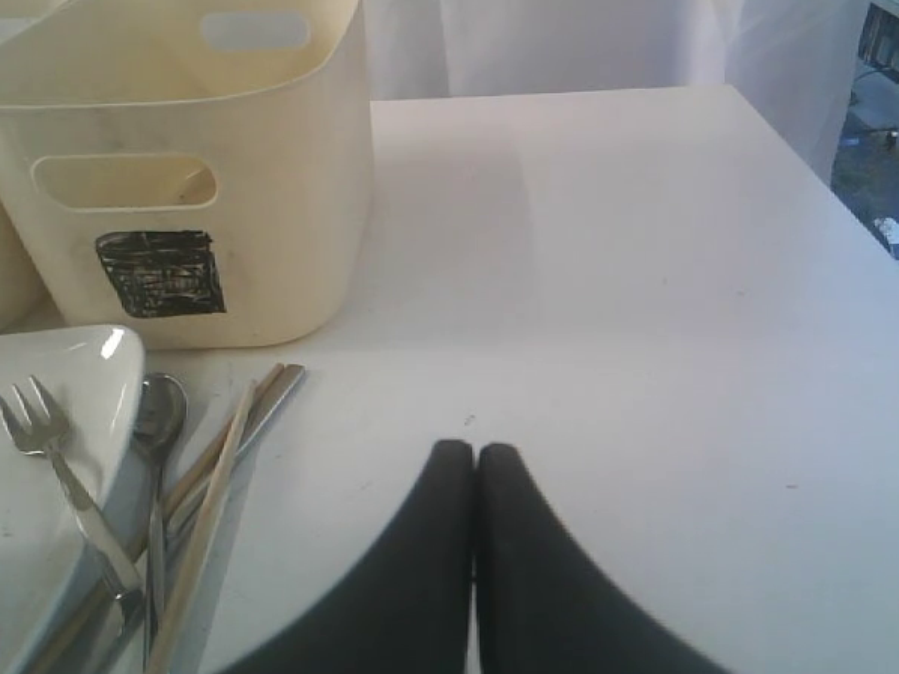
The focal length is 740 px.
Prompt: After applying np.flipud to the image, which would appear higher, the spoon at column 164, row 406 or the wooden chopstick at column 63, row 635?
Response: the wooden chopstick

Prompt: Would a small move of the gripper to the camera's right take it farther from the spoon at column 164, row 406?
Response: yes

